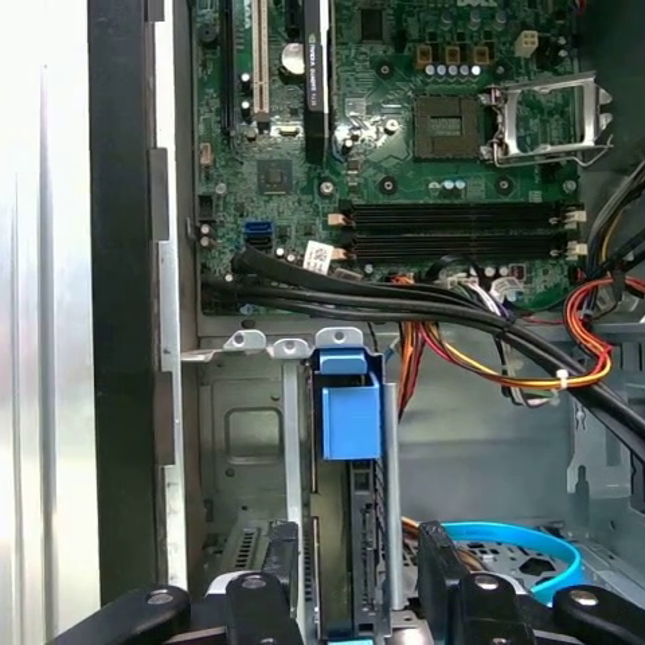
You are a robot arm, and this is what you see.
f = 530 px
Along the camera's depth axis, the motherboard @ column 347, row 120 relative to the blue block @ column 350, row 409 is farther.
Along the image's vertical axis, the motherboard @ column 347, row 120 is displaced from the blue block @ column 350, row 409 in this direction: up.
